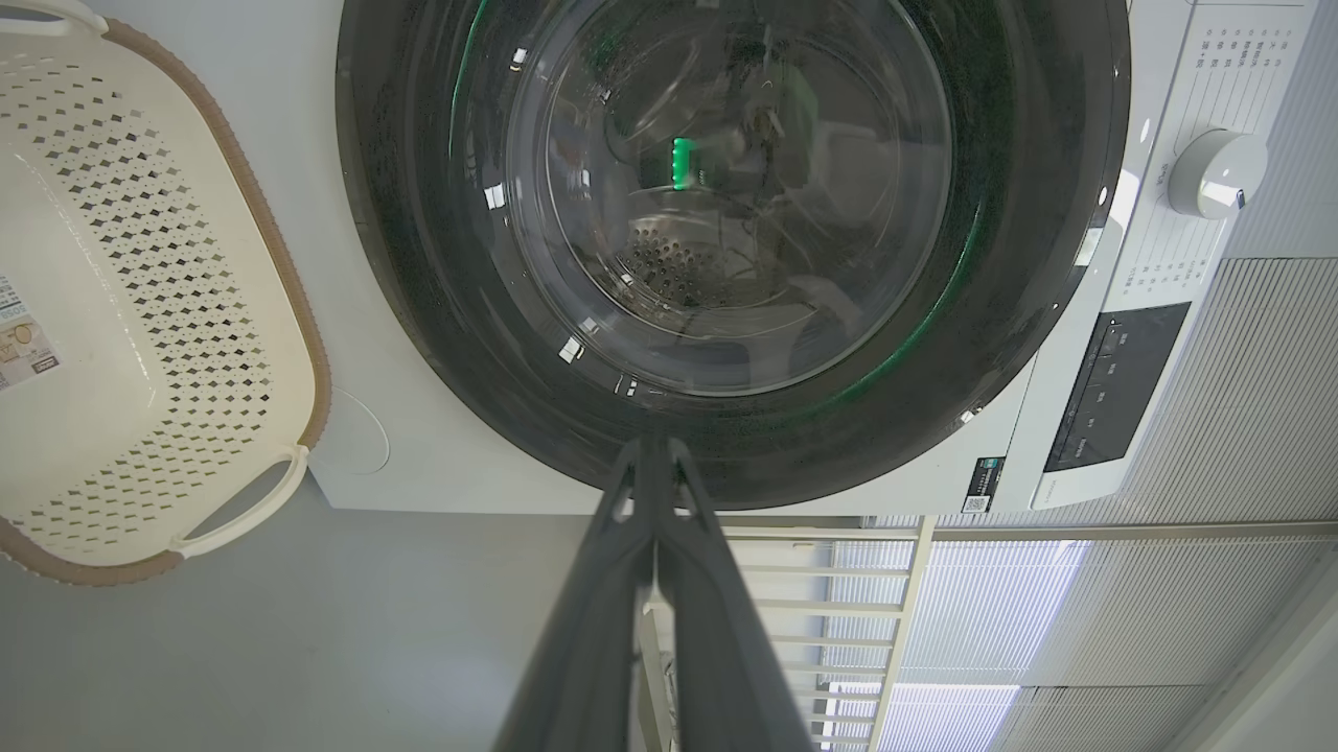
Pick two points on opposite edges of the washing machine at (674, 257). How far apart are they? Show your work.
Physical size ≈ 61.8 cm
Edge pixels: (307, 257), (1218, 257)
Apparent size = 1218 - 307 = 911 px
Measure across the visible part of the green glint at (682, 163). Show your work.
Physical size ≈ 3.3 cm
Edge pixels: (679, 189), (685, 138)
Apparent size = sqrt((685 - 679)^2 + (189 - 138)^2) = 51 px
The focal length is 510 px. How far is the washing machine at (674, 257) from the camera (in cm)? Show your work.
Distance from the camera = focal length * physical size / apparent size = 510 * 61.8 / 911 = 34.6 cm
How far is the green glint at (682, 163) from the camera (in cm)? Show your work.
Distance from the camera = focal length * physical size / apparent size = 510 * 3.3 / 51 = 33.0 cm
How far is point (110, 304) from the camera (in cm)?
35.5
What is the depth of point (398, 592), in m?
0.658
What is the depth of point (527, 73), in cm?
31.4
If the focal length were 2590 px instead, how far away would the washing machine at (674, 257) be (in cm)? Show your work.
Distance from the camera = focal length * physical size / apparent size = 2590 * 61.8 / 911 = 175.7 cm
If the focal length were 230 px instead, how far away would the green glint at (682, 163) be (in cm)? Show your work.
Distance from the camera = focal length * physical size / apparent size = 230 * 3.3 / 51 = 14.9 cm
